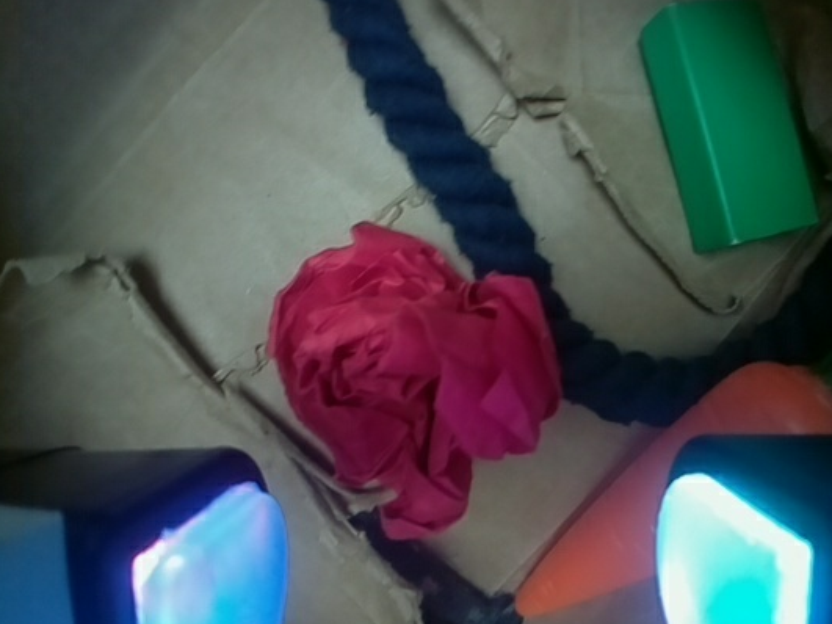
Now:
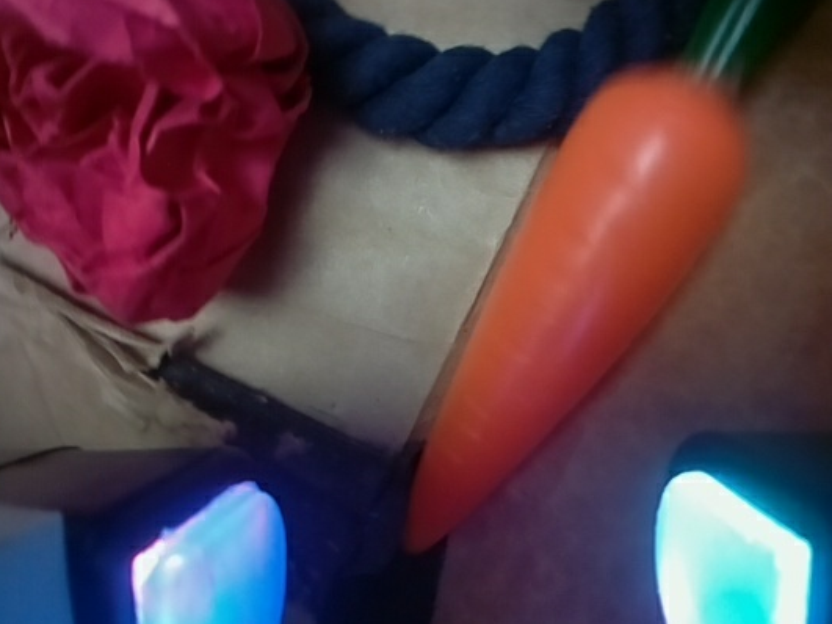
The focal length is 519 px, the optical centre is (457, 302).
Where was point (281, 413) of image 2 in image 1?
[422, 556]
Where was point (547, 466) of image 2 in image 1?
out of view
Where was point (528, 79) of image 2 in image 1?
[672, 392]
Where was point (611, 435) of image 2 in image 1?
out of view
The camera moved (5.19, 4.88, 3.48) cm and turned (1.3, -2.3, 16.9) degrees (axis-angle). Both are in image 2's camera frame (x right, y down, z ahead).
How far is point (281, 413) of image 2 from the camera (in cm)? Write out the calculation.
Same point in image 1: (422, 556)
Lens distortion: small
With the camera's turn undone = (422, 556) rotated by (-1.3, 2.3, -16.9) degrees = (520, 567)
Parallax in x = 520 - 281 = 239 px
Pixels from centre = 520 - 457 = 63 px
Depth = (focal length * move right - pixels from centre * move ahead) / parallax = (519 * 5.19 - 63 * 3.48) / 239 = (2693.61 - 219.24) / 239 = 2474.37 / 239 = 10.4 cm
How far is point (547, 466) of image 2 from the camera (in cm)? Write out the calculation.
Same point in image 1: out of view, so can't triangulate
Estimated depth ≈ 10.2 cm
